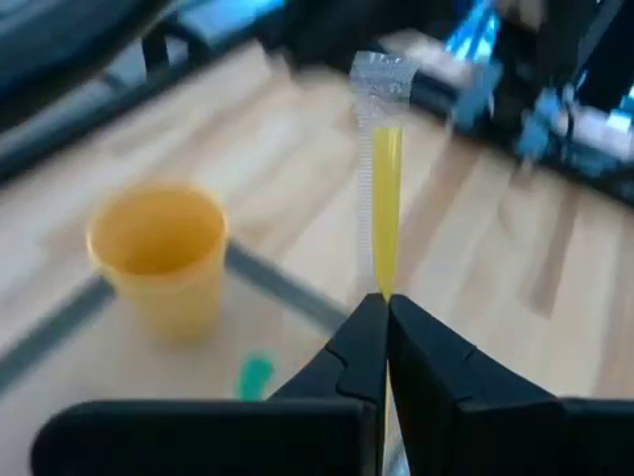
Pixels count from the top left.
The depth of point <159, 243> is 32.1 cm.
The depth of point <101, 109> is 47.5 cm.
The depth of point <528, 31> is 43.9 cm.
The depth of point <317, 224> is 42.5 cm.
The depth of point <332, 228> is 42.4 cm.
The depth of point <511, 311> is 38.1 cm.
